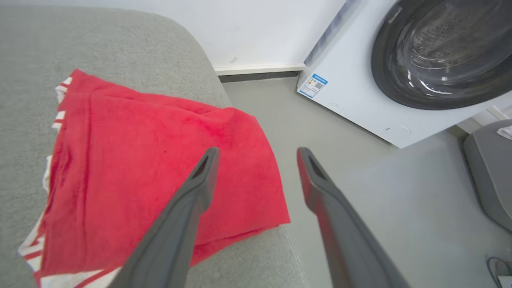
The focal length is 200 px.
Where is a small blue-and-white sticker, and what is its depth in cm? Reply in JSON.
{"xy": [313, 85], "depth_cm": 85.6}
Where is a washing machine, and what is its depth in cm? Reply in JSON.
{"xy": [360, 104], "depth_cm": 82.8}
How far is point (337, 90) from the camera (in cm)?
82.7
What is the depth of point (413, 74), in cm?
61.5
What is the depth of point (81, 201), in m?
0.128
